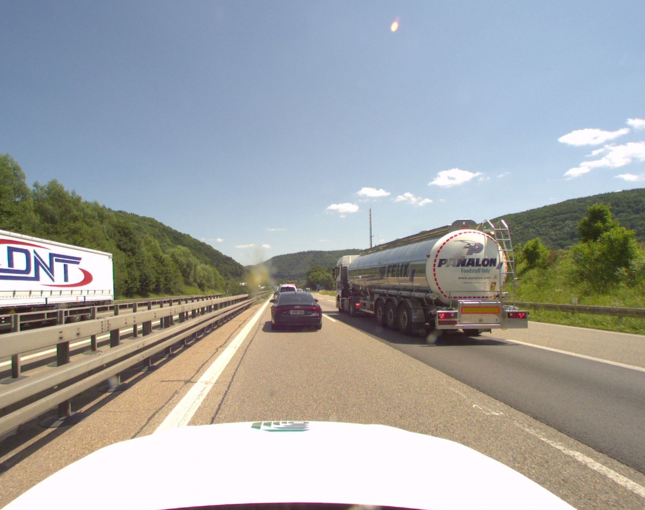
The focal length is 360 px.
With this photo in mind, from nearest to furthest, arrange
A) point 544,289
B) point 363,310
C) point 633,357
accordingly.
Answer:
point 633,357, point 363,310, point 544,289

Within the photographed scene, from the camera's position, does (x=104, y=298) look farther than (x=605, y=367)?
Yes

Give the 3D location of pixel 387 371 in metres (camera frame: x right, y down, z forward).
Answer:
(1.14, 2.09, 6.49)

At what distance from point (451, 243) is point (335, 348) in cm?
413

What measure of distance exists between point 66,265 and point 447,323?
17.7 m

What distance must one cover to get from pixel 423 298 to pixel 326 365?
6.03 metres

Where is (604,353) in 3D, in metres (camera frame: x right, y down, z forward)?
(6.12, 2.19, 8.58)

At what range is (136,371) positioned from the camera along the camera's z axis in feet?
19.9

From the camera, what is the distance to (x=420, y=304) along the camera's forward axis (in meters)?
11.0

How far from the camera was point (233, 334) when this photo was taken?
1153 centimetres

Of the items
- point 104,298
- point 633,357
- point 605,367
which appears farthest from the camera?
point 104,298

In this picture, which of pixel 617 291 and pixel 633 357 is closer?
pixel 633 357

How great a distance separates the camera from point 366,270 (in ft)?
55.7

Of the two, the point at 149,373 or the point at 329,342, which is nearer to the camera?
the point at 149,373

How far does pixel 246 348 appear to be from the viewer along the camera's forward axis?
878 centimetres

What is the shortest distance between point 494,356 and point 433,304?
3168 millimetres

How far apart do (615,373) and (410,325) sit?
17.1 ft

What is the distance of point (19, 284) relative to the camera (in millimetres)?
13024

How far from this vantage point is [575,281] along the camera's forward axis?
1979 centimetres

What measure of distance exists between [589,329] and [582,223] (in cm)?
2389

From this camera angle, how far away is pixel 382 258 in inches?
582

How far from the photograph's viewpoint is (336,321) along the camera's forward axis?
1651 centimetres

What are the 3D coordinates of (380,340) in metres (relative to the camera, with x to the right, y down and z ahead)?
(1.60, 2.45, 10.41)
